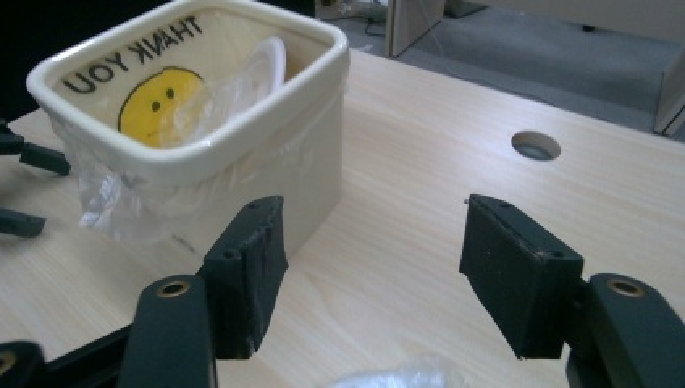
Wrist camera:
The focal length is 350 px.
[request] Is pixel [532, 33] or pixel [567, 309] the nearer one?
[reply] pixel [567, 309]
[request] What's the distance from my viewpoint to pixel [172, 115] in cm? Leave out the unit.
[reply] 30.4
[request] Report the depth value at pixel [554, 327]. Report lengths in cm. Leave out the unit.
[reply] 7.1
[request] Give the 3D distance separating pixel [567, 309] and pixel [172, 115]. Report lengths in cm. Leave out the unit.
[reply] 31.7
